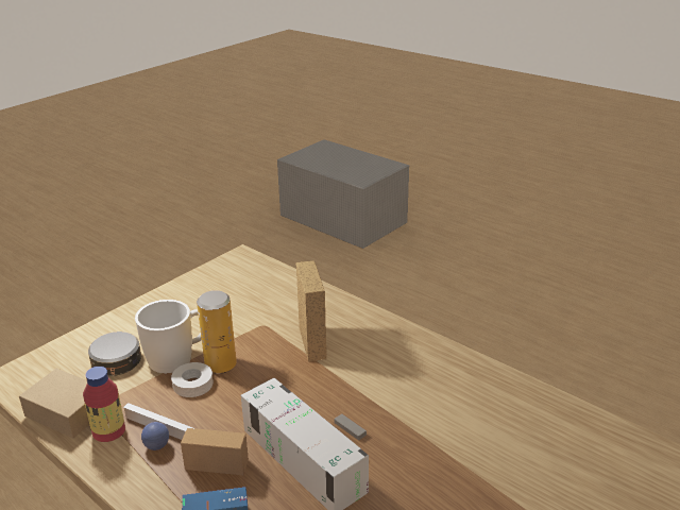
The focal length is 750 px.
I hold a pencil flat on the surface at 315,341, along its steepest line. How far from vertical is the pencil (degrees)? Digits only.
0
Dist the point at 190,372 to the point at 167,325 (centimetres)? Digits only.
10.6
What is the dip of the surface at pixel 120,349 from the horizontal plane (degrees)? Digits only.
0
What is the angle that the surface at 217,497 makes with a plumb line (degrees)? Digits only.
90
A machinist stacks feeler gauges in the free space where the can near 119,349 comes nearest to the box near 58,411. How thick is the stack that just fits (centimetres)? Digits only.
5.5
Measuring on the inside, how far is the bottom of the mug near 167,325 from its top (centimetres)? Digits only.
8.9
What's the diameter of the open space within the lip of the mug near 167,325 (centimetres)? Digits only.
8.0
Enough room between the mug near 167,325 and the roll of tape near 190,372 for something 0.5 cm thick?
Yep.
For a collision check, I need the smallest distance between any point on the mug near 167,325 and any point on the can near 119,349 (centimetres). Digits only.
0.8
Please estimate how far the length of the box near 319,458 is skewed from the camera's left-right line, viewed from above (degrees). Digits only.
49
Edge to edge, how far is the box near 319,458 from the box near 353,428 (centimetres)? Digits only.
5.2
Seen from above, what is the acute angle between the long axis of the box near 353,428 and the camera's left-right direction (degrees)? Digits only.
46
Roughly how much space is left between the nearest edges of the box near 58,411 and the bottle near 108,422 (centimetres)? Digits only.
1.0
